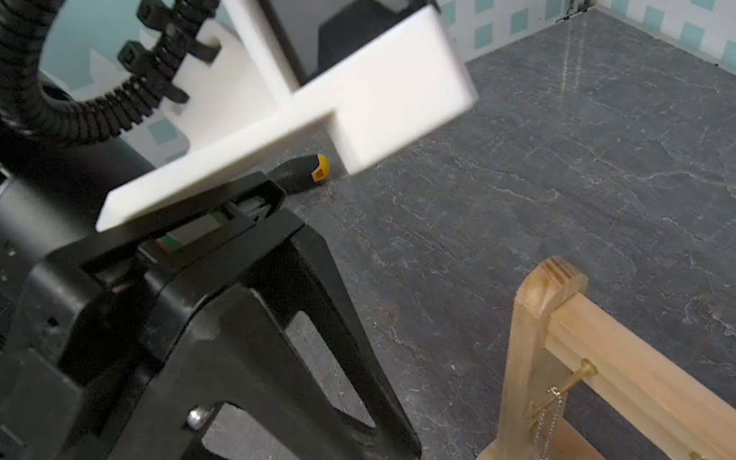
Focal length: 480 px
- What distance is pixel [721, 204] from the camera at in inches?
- 17.8 inches.
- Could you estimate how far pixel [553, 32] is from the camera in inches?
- 28.0 inches.
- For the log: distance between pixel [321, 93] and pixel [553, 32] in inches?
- 27.5 inches.
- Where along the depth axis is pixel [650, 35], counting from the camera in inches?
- 27.4 inches.
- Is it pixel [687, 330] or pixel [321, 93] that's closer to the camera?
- Pixel [321, 93].
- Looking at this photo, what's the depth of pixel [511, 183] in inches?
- 20.3 inches.
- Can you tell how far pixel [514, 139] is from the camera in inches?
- 22.3 inches.
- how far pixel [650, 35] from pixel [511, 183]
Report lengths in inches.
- 13.8 inches.
